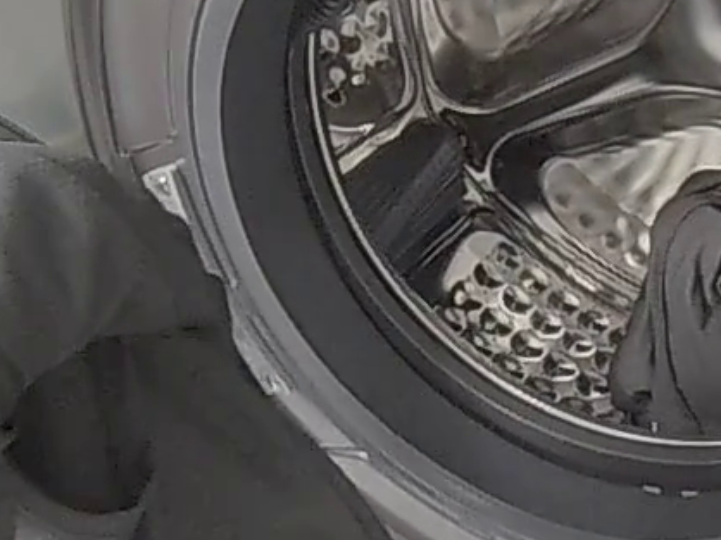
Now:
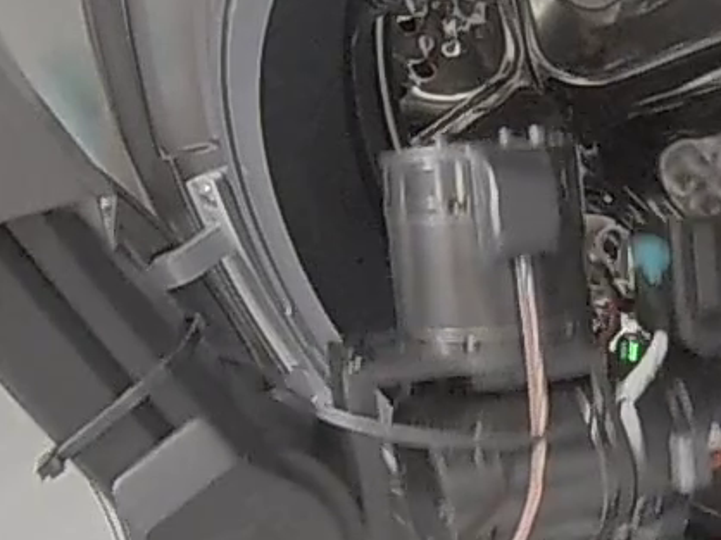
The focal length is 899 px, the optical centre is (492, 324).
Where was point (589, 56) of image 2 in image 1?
[478, 88]
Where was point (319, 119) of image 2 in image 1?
[263, 122]
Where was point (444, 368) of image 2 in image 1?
moved
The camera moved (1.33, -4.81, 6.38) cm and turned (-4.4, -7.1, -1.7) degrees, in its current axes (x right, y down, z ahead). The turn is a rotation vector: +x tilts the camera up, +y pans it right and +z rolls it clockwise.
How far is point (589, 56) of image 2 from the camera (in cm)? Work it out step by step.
In image 1: (478, 88)
Lens distortion: too large to triangulate
Estimated depth ≈ 55.5 cm
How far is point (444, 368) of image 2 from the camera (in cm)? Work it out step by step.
In image 1: it moved, so can't triangulate
Estimated depth ≈ 24.2 cm
